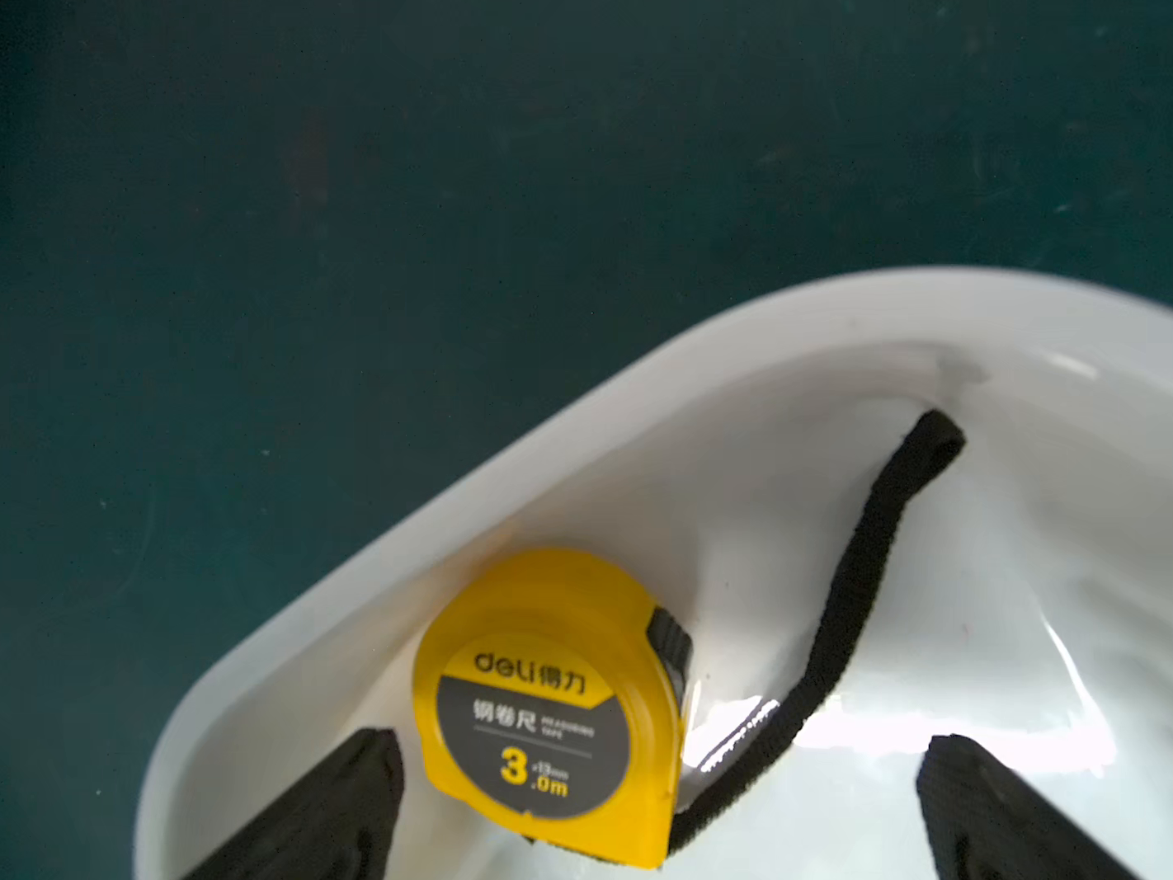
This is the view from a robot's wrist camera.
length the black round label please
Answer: It's about 37mm long.
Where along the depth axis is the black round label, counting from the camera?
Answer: About 106mm.
